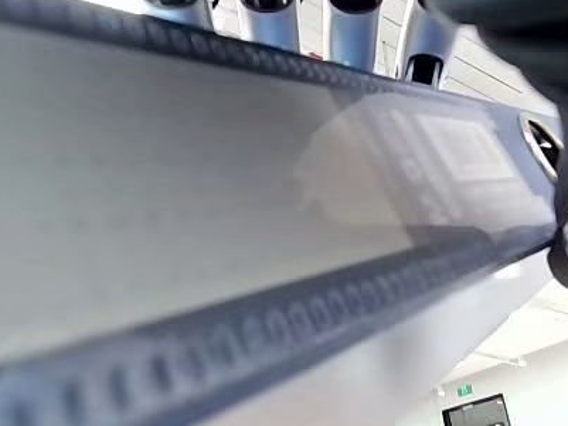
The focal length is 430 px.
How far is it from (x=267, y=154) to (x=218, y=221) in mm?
20

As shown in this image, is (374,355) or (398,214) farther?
(398,214)

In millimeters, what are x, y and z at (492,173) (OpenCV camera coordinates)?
(66, -13, 130)

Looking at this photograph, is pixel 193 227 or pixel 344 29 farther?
pixel 344 29

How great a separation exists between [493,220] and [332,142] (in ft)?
0.174

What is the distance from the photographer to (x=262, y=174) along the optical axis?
0.297ft

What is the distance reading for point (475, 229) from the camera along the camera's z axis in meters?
0.110

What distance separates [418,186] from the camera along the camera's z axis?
11.5 cm

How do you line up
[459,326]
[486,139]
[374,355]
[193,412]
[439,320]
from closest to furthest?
1. [193,412]
2. [374,355]
3. [439,320]
4. [459,326]
5. [486,139]

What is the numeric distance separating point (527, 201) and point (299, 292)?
0.314 ft

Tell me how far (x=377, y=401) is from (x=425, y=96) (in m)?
0.076

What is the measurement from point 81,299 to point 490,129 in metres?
0.127

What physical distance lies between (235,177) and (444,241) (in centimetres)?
5.3

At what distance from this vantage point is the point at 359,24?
0.119 meters

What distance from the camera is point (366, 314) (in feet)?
0.223

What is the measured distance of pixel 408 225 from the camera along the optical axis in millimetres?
104

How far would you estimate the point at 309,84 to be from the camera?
0.086 meters

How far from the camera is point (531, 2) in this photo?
0.042 m

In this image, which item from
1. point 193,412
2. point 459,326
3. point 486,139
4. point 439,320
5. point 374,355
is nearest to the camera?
point 193,412

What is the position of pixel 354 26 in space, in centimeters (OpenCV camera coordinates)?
(2.0, -5.4, 11.9)

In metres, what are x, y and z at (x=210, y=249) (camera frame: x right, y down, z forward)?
(-0.011, 0.006, 0.069)

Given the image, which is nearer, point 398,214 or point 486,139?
point 398,214

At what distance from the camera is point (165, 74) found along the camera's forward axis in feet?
0.201
